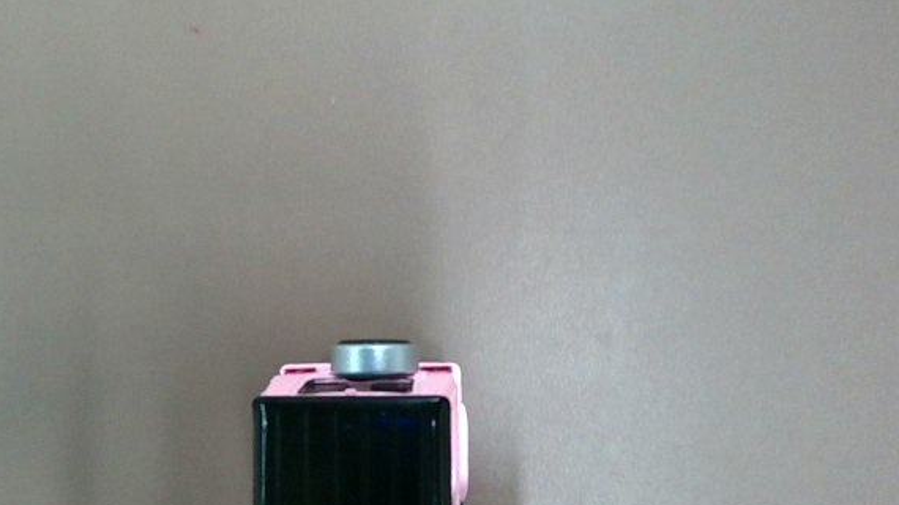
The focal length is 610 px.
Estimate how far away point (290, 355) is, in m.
0.180
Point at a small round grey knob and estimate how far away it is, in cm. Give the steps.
Position in the image: (374, 357)
Endpoints: (331, 359), (418, 359)
Apparent size = 418 - 331 = 87 px
Physical size ≈ 2.0 cm
Distance = focal length · physical size / apparent size = 610 · 2.0 / 87 = 14.0 cm
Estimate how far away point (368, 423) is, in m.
0.125
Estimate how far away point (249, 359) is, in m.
0.180
